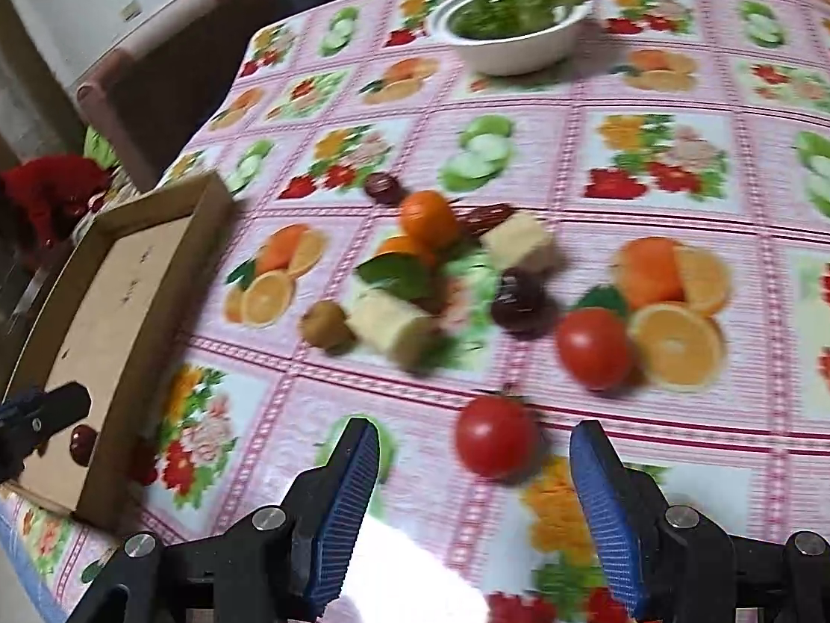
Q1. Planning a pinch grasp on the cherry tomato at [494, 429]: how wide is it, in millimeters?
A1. 32 millimetres

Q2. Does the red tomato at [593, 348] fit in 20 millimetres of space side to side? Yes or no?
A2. no

